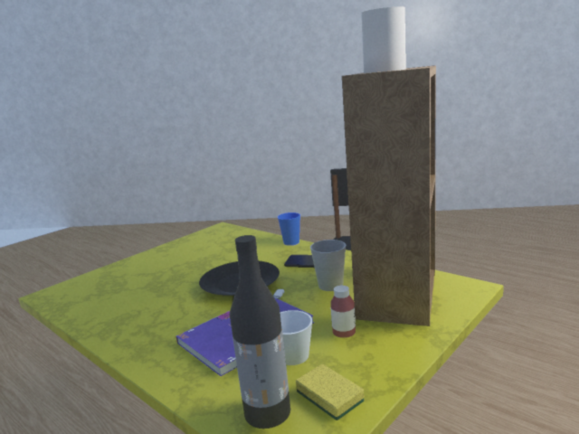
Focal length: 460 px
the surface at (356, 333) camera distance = 93.8 centimetres.
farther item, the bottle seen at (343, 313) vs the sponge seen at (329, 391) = The bottle.
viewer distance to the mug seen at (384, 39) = 86.5 centimetres.
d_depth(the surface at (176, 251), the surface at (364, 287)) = 53.4 centimetres.
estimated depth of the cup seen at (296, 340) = 82.8 centimetres.
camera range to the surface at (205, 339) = 93.4 centimetres.
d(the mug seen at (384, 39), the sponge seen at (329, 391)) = 64.3 centimetres.
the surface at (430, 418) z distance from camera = 182.7 centimetres.
